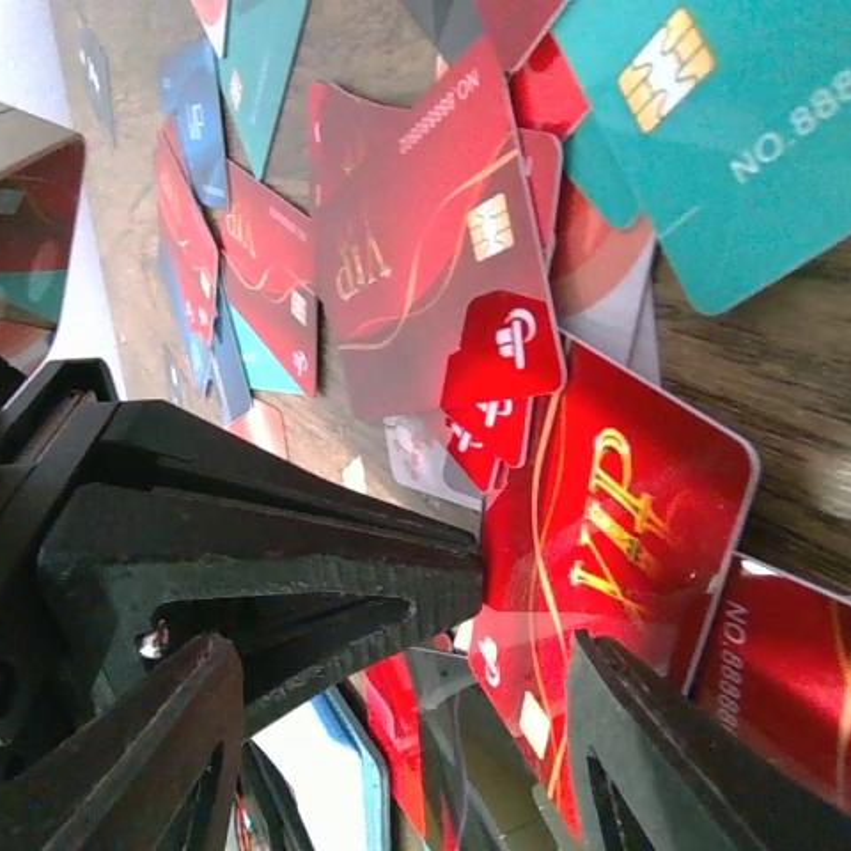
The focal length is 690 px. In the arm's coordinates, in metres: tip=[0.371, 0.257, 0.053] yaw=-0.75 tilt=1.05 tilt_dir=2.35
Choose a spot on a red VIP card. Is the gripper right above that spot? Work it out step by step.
Red VIP card: pixel (841, 695)
Going straight down, the gripper lands at: (581, 603)
Gap right in the picture ≈ 0.038 m
Gap up in the picture ≈ 0.014 m (measured in the arm's xy plane; from this camera angle, the point appears below the landing spot)
Picture right, in the arm's axes = (cos(yaw), sin(yaw)) = (cos(-0.75), sin(-0.75)) = (0.732, -0.682)
Picture up, in the arm's axes = (-sin(yaw), cos(yaw)) = (0.682, 0.732)
Move = gap right × picture right + gap up × picture up = 0.038 × (0.732, -0.682) + 0.014 × (0.682, 0.732) = (0.037, -0.016) m
Target = tip + move = (0.371, 0.257) + (0.037, -0.016) = (0.408, 0.241) m
Distance to move = √(0.037² + (-0.016)²) = 0.040 m
Lined up (within 0.02 m)? 0.040 ≥ 0.02, so no
